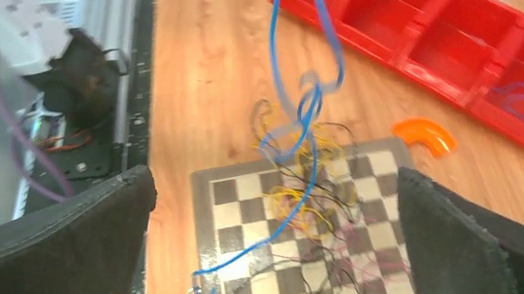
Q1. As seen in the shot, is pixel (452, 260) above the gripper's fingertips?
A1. no

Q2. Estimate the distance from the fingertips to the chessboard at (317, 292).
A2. 34.8 centimeters

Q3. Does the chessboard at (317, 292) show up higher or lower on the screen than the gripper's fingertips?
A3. lower

